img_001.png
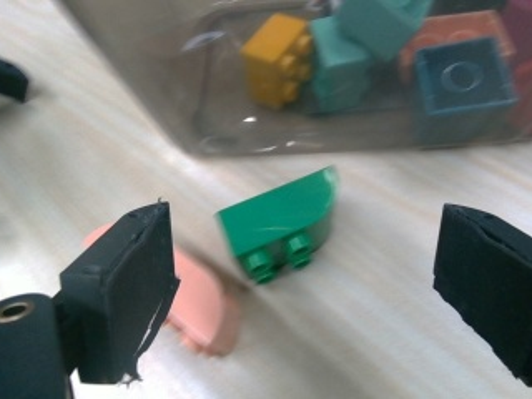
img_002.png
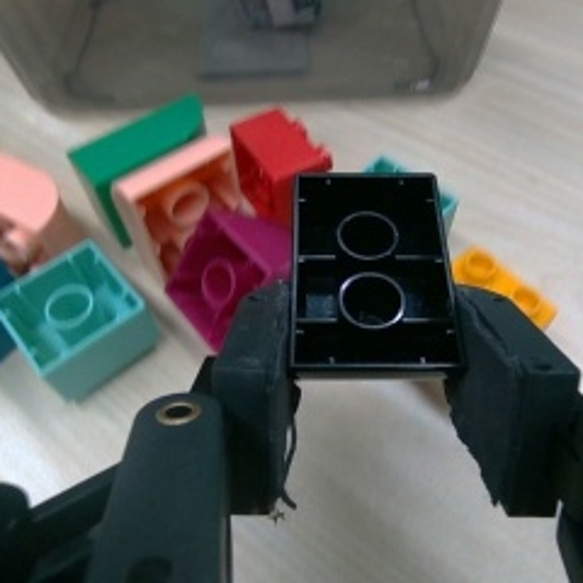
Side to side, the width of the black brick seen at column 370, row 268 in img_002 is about 2.8 cm.
